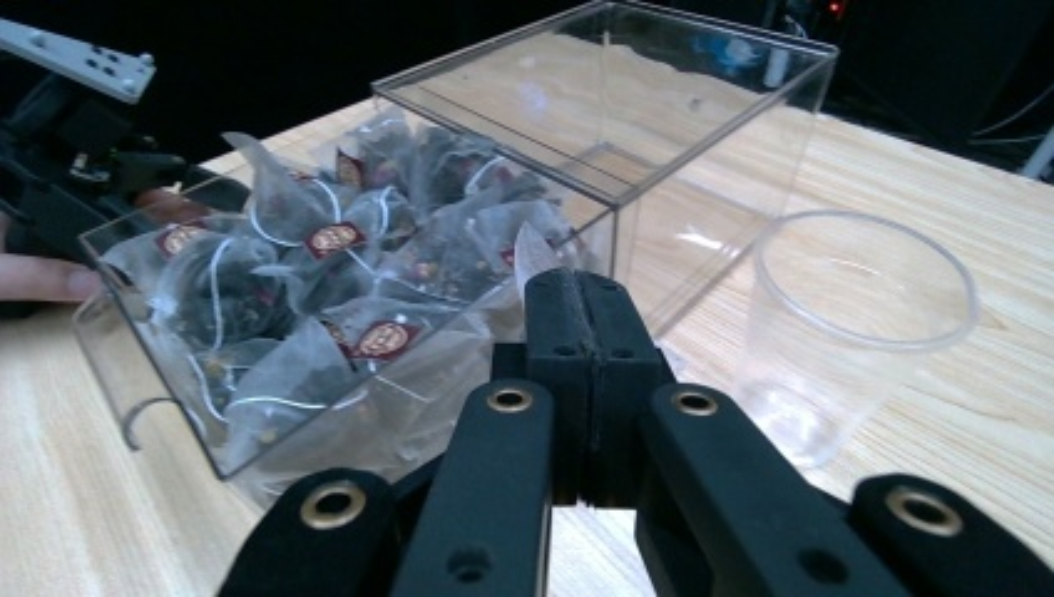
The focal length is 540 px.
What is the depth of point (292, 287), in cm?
19.9
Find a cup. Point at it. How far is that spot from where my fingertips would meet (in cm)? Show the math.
Where the fingertips would meet: pixel (568, 339), depth ≈ 11.2 cm
Cup: pixel (866, 294), depth ≈ 21.7 cm
Forward = object depth − fingertip depth = 21.7 − 11.2 = 10.5 cm
Right of the fingertips ≈ 12.9 cm
Down from the fingertips ≈ -1.0 cm
Distance = √(forward² + right² + down²) = √(10.5² + 12.9² + (-1.0)²) = 16.7 cm
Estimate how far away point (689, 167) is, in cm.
21.7
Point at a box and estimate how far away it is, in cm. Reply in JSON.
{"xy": [637, 103], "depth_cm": 38.5}
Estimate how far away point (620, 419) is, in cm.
8.3
